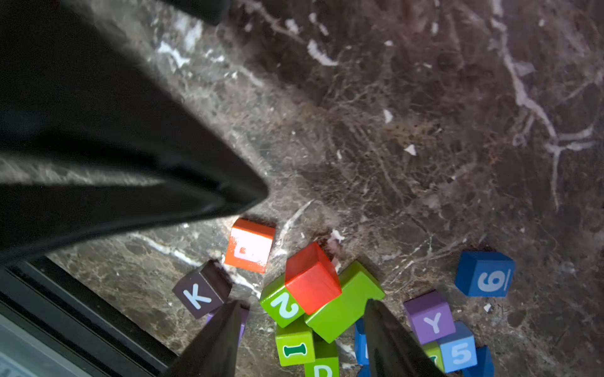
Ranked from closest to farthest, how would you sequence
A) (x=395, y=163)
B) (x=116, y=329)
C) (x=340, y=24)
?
(x=340, y=24) → (x=395, y=163) → (x=116, y=329)

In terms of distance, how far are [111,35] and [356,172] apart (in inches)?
6.90

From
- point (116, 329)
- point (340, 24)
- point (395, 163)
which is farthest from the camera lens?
point (116, 329)

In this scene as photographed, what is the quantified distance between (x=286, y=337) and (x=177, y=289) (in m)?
0.088

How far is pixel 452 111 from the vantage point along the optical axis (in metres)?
0.144

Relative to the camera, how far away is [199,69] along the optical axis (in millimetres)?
135

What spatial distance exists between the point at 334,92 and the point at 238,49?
6.6cm

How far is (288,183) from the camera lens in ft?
0.503

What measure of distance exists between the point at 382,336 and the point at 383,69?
139mm

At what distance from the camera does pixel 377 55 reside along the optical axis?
0.135 m

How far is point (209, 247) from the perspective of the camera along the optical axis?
164mm

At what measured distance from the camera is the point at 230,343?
8.3 centimetres

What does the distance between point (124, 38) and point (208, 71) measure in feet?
0.172

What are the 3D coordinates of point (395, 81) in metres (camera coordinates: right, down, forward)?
(0.063, -0.069, 0.139)

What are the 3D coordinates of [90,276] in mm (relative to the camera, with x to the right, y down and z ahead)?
(-166, 62, 168)

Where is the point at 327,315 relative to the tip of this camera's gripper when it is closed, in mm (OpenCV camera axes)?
(21, 35, 65)

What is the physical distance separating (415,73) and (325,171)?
8.3cm

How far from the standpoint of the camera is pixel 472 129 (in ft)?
0.481

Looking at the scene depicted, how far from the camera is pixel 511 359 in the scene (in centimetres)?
19.4

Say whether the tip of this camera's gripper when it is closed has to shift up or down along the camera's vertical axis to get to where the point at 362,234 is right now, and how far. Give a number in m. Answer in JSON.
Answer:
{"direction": "up", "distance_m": 0.021}

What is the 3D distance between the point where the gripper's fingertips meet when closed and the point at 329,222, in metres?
0.075

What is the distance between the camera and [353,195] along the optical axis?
15.6 cm

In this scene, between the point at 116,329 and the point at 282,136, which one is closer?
the point at 282,136

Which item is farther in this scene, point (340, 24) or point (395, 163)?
point (395, 163)

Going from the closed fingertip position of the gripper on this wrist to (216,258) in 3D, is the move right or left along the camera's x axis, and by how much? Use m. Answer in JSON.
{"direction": "left", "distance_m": 0.065}

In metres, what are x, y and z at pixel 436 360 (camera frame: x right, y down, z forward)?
(0.111, 0.126, 0.170)
